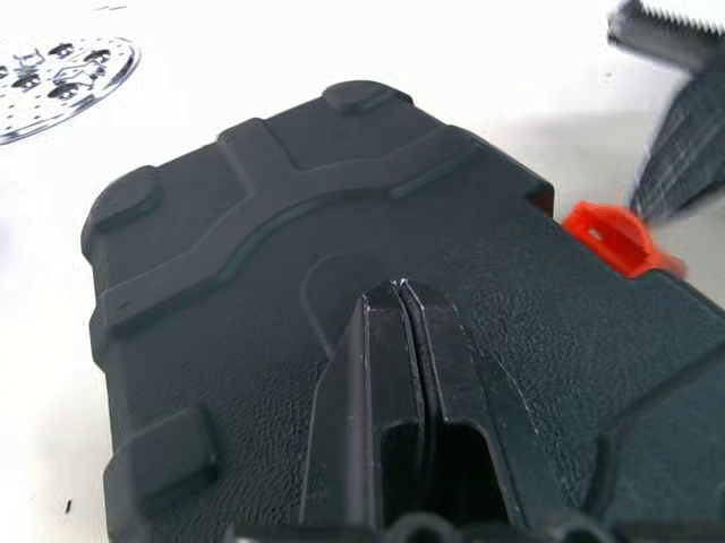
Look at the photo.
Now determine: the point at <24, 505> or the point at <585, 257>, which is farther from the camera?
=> the point at <24, 505>
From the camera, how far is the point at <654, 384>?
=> 0.087 metres
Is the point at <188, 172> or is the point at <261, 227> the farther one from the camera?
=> the point at <188, 172>
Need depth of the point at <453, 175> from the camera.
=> 0.132 metres
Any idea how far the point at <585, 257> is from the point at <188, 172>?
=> 0.128 metres
